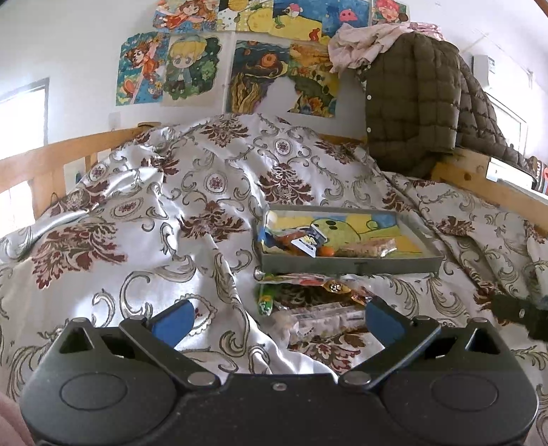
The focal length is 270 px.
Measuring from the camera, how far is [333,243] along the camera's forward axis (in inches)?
21.41

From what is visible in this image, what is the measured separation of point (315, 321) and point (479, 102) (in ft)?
3.538

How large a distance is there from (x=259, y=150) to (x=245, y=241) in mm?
387

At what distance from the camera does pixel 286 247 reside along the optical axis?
0.489 m

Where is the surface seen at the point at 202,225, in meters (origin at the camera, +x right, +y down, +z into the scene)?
(-0.138, 0.004, 0.499)

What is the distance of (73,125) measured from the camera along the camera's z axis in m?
1.001

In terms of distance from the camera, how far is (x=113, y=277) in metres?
0.249

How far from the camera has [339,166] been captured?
80.6 centimetres

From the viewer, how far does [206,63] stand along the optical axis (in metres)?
1.026

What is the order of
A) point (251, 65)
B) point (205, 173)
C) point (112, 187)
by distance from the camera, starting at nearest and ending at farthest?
point (112, 187) → point (205, 173) → point (251, 65)

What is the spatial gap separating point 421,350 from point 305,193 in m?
0.664

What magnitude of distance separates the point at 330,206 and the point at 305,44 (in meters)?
0.875

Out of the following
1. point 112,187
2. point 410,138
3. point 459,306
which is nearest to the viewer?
point 459,306

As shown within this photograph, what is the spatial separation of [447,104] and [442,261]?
0.570 m

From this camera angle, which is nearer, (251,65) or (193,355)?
(193,355)

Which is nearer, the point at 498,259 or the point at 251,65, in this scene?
the point at 498,259

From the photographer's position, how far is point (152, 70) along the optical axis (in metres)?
0.993

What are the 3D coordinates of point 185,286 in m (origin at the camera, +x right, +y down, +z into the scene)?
(-0.109, 0.077, 0.310)

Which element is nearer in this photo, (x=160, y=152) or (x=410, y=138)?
(x=160, y=152)

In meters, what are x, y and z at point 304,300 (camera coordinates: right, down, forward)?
(0.043, 0.109, 0.361)

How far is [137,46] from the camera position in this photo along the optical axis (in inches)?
36.51

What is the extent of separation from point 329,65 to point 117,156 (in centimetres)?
102.1

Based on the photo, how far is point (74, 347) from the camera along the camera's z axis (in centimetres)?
6.4
